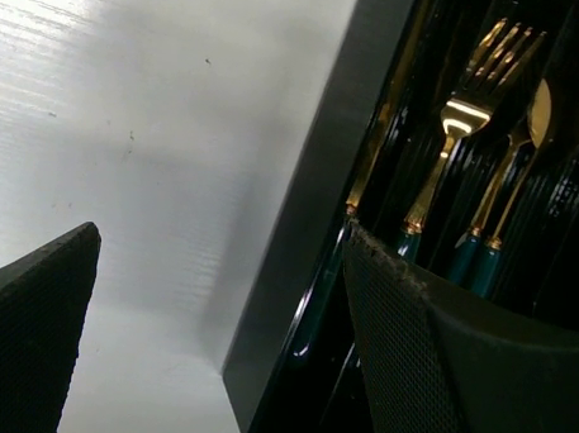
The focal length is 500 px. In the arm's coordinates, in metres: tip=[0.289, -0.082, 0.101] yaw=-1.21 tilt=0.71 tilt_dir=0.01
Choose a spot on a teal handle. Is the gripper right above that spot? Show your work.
Teal handle: at (464, 252)
Spot straight below the gripper: (172, 168)
Gap right in the image ≈ 0.157 m
Gap up in the image ≈ -0.052 m
Image right, in the arm's axes = (cos(yaw), sin(yaw)) = (cos(-1.21), sin(-1.21)) = (0.353, -0.936)
Image up, in the arm's axes = (-sin(yaw), cos(yaw)) = (0.936, 0.353)
Move = gap right · image right + gap up · image up = 0.157 · (0.353, -0.936) + (-0.052) · (0.936, 0.353) = (0.007, -0.165) m
New position = tip + move = (0.289, -0.082) + (0.007, -0.165) = (0.296, -0.247) m
Length of the move = √(0.007² + (-0.165)²) = 0.165 m
Lined up (within 0.02 m)? 0.165 ≥ 0.02, so no
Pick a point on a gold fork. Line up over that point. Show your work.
Gold fork: at (504, 53)
Spot straight below the gripper: (172, 168)
Gap right in the image ≈ 0.142 m
Gap up in the image ≈ 0.053 m
Image right, in the arm's axes = (cos(yaw), sin(yaw)) = (cos(-1.21), sin(-1.21)) = (0.353, -0.936)
Image up, in the arm's axes = (-sin(yaw), cos(yaw)) = (0.936, 0.353)
Move = gap right · image right + gap up · image up = 0.142 · (0.353, -0.936) + 0.053 · (0.936, 0.353) = (0.100, -0.114) m
New position = tip + move = (0.289, -0.082) + (0.100, -0.114) = (0.389, -0.196) m
Length of the move = √(0.100² + (-0.114)²) = 0.152 m
Lined up before moving (within 0.02 m)? 0.152 ≥ 0.02, so no
